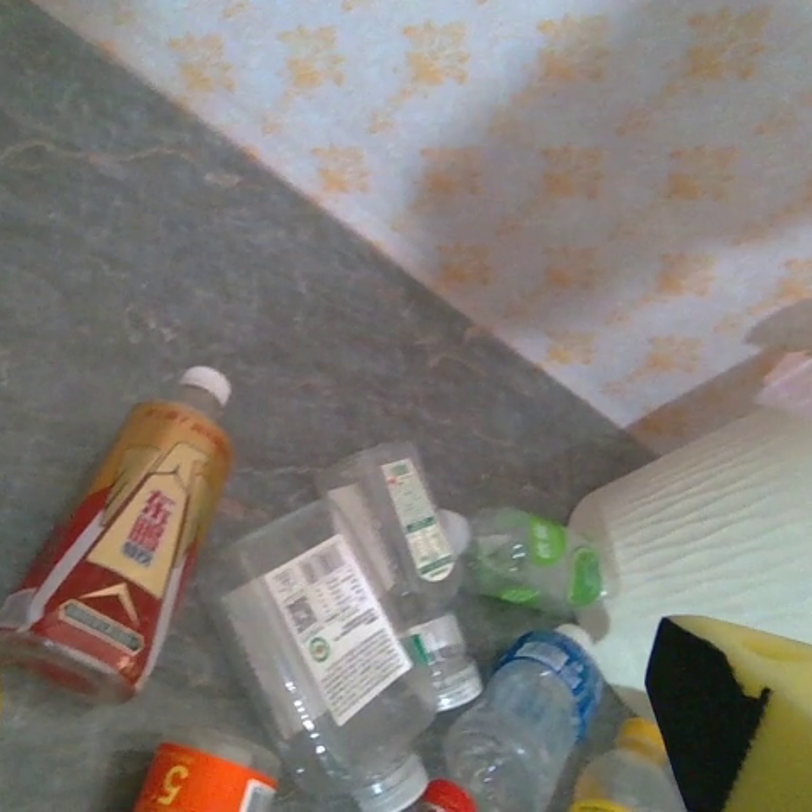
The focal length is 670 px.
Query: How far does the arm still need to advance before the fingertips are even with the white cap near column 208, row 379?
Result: 28.8 centimeters.
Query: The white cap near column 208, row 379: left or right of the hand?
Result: Left.
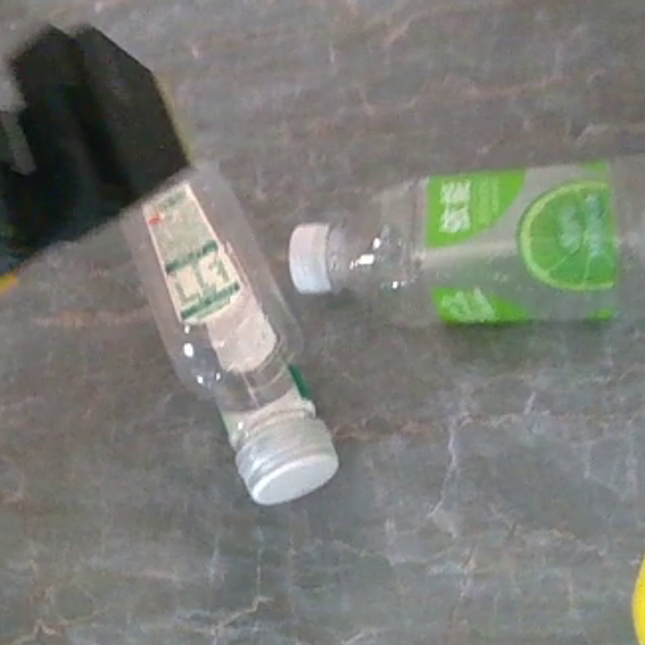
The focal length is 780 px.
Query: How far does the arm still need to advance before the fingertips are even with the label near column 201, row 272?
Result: 24.7 centimeters.
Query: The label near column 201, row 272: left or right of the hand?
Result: Left.
